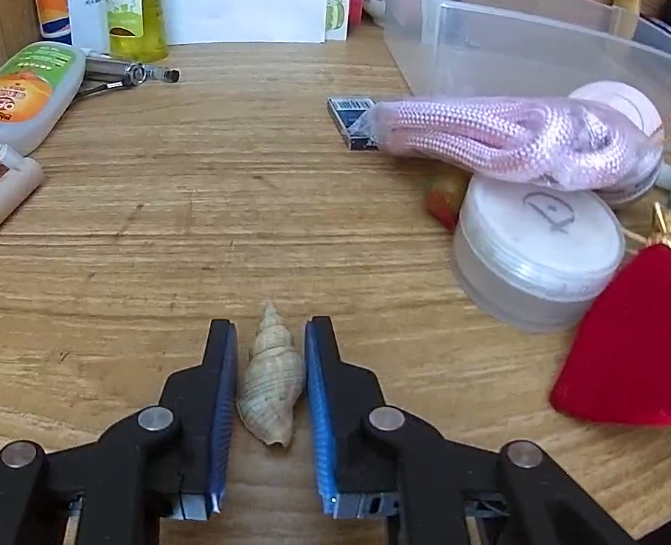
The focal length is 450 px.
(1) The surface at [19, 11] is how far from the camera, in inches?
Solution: It's about 9.0 inches away.
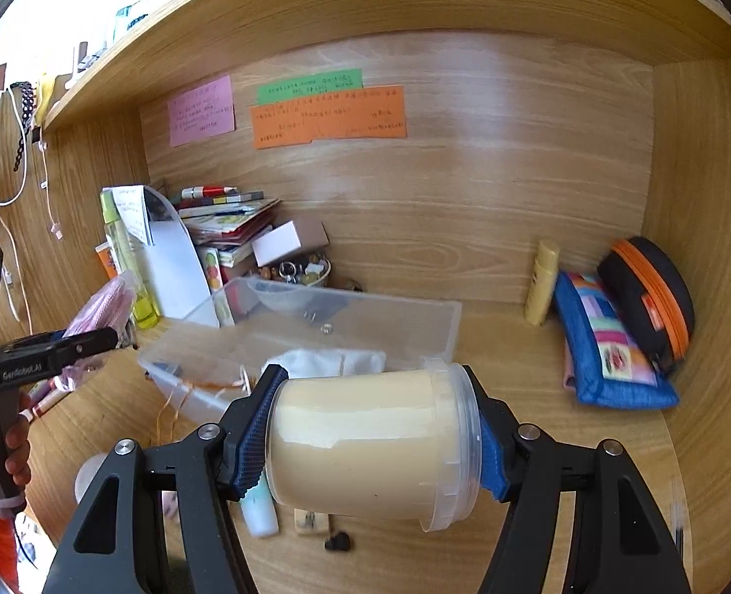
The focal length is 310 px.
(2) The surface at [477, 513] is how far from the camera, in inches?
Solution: It's about 6.6 inches away.
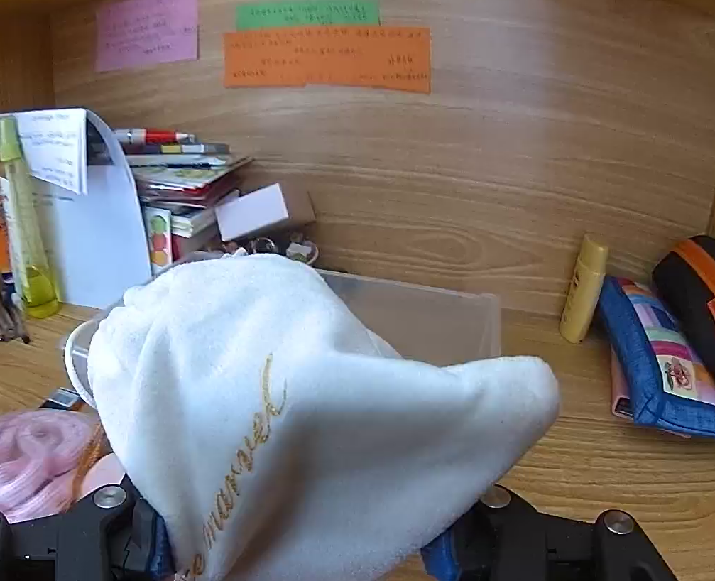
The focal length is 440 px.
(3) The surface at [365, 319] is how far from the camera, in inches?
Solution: It's about 13.4 inches away.
